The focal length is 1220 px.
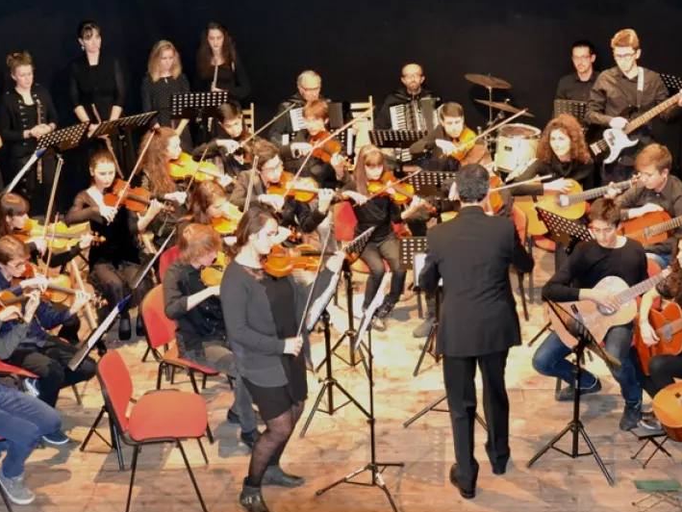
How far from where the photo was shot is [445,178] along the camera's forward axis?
7503mm

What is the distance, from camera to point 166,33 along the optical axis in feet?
36.1

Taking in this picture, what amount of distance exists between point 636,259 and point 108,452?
2953 mm

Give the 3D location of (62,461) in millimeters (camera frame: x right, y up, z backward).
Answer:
(-1457, -1073, -6386)

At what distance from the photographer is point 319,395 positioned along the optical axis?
6.68 metres

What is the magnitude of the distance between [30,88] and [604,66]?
194 inches

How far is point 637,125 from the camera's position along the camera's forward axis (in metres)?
8.68

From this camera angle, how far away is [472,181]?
548cm

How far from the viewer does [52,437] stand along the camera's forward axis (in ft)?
21.3

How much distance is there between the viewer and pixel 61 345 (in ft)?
22.4

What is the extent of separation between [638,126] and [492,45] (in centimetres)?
247

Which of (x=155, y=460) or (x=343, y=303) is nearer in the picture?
(x=155, y=460)

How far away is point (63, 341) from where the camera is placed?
22.7 feet

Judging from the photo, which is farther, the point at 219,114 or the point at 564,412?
the point at 219,114

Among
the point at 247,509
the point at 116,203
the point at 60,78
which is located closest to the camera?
the point at 247,509

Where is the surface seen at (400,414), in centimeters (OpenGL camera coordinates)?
(33, -88, -676)

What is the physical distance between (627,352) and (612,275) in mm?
421

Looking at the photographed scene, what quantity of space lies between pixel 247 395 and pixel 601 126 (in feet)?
13.5

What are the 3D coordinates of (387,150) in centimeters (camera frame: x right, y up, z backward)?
(39, 88, -1021)

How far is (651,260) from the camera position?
6916 mm

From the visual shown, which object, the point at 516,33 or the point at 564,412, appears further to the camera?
the point at 516,33

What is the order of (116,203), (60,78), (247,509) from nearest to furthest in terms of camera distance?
1. (247,509)
2. (116,203)
3. (60,78)

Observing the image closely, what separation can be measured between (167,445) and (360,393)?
121 centimetres
